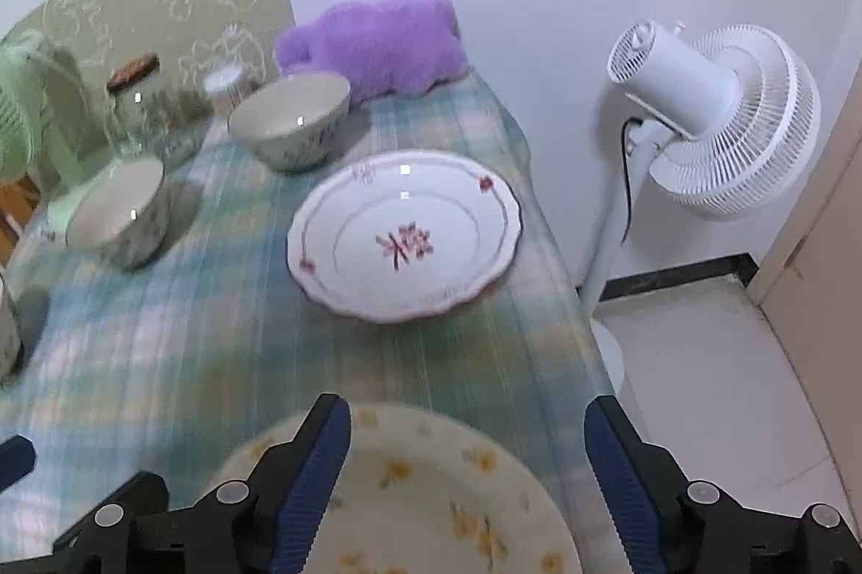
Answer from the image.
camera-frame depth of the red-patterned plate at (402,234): 0.36 m.
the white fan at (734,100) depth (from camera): 0.46 m.
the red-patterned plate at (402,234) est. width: 0.18 m.
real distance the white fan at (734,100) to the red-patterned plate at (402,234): 0.44 m.
